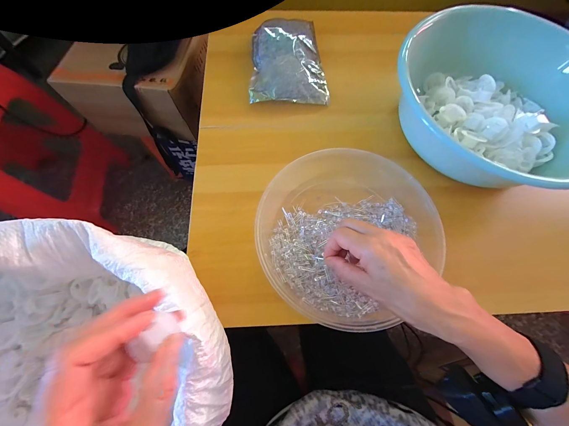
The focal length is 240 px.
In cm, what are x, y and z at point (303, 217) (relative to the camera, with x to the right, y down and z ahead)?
(2.6, 0.7, 33.6)

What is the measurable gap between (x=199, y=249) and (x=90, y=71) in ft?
1.63

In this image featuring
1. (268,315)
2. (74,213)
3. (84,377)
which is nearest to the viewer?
(84,377)

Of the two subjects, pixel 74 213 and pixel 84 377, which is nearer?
pixel 84 377

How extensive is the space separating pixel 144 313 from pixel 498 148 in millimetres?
462

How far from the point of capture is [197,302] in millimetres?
237

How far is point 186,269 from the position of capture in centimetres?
26.7

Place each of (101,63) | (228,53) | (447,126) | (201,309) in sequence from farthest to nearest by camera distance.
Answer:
(101,63), (228,53), (447,126), (201,309)

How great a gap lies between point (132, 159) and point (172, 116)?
1.645 ft

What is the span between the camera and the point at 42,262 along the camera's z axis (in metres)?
0.22

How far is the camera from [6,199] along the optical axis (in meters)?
0.52

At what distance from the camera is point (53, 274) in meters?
0.23

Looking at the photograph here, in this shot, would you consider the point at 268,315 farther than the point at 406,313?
Yes

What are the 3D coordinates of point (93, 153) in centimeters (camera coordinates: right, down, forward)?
(-58.2, -18.1, 73.2)

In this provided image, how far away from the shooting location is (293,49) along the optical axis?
16.32 inches

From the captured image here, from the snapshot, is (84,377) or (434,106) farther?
(434,106)

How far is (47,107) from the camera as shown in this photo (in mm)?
659

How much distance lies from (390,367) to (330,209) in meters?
0.34

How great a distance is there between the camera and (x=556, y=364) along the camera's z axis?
0.669ft

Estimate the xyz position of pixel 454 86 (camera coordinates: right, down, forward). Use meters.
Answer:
(0.277, -0.206, 0.391)

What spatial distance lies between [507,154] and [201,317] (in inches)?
17.26

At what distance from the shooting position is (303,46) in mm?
425
